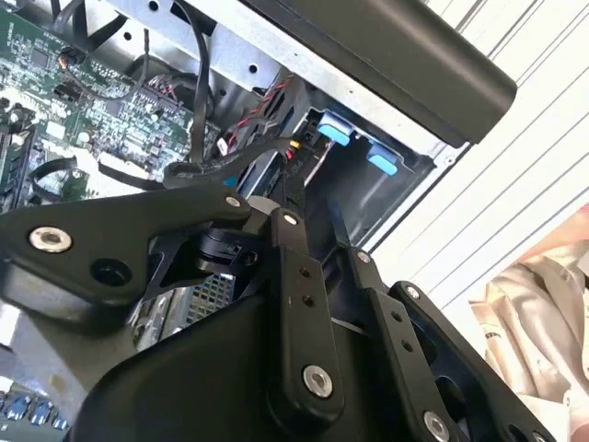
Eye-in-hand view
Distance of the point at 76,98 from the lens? 292 mm, roughly.
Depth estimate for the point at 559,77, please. 324 mm.
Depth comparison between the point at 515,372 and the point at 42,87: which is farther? The point at 515,372, it's more distant.
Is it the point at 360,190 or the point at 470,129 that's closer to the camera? The point at 470,129 is closest.
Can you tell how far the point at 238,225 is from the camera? Close to 111 mm.
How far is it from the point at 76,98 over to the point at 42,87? roughly 26 mm
